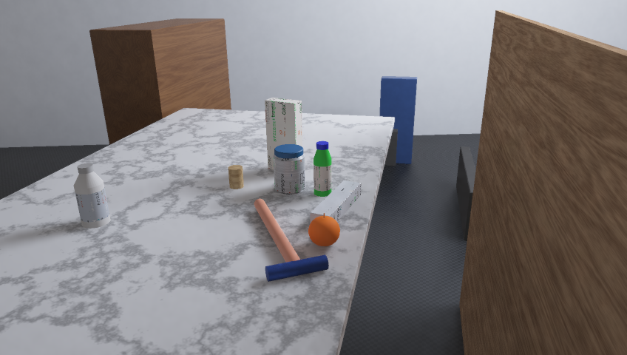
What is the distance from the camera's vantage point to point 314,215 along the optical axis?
1.00m

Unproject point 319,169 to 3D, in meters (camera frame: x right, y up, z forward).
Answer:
(0.015, 0.019, 1.140)

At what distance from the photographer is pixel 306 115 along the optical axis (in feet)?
6.24

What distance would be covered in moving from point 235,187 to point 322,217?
1.175 feet

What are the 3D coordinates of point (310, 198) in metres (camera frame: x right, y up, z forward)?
(-0.006, -0.051, 1.155)

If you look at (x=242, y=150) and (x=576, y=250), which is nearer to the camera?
(x=576, y=250)

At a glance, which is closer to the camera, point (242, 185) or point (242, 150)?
point (242, 185)

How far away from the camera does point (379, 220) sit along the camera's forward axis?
9.489 feet

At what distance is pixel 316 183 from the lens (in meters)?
1.16

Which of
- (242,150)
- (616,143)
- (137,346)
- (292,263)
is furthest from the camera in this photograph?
(242,150)

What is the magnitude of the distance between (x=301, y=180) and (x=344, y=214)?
160mm

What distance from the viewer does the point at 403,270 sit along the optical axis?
7.798 feet

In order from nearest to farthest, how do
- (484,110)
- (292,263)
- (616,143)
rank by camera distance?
(616,143)
(292,263)
(484,110)

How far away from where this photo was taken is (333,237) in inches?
36.09

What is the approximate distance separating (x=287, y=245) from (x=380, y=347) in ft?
3.79

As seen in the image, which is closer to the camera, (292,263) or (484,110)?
(292,263)

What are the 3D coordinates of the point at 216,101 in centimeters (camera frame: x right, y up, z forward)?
(-49.9, 38.9, 244.8)

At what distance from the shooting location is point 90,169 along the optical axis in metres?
1.00

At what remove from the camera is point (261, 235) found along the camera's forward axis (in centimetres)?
98.5

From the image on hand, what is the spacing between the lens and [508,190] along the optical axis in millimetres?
1220

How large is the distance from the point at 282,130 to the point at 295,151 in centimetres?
15.6

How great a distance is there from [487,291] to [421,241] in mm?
1228

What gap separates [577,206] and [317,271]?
0.43m
